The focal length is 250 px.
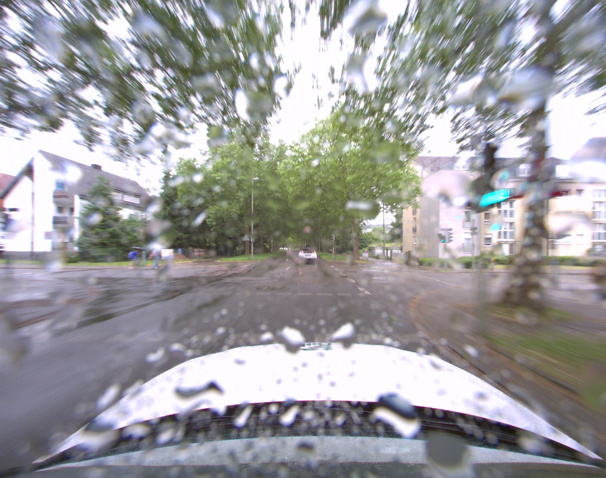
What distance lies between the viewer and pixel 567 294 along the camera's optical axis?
857cm

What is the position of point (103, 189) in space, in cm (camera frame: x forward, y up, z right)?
(2815, 525, -2158)

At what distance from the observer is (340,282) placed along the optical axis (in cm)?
1110

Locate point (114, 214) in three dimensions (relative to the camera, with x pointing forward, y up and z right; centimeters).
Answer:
(2883, 263, -2102)

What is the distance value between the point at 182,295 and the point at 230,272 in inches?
298

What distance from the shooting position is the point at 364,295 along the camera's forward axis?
8189 millimetres

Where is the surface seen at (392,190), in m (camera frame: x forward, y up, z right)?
(21.41, 4.03, 7.65)

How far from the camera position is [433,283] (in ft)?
38.5

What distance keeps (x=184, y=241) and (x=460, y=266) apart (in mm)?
34302

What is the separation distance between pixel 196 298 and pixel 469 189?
7.59 metres

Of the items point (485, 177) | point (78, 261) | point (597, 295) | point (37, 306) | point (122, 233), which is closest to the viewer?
point (485, 177)

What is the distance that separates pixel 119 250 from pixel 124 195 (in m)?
10.3

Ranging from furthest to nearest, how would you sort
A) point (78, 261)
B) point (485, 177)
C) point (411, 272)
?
1. point (78, 261)
2. point (411, 272)
3. point (485, 177)

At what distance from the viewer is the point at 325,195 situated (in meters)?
34.2

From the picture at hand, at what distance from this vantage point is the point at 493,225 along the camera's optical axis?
4324 mm

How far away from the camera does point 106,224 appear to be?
27.3 meters

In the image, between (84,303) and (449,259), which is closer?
(84,303)

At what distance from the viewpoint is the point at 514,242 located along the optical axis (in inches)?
1163

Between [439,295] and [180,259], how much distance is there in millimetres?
32817

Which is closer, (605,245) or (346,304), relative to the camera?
(346,304)

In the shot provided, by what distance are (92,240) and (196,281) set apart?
22.3 metres

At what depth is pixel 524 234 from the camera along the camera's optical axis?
1163 inches

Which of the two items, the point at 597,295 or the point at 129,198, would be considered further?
the point at 129,198
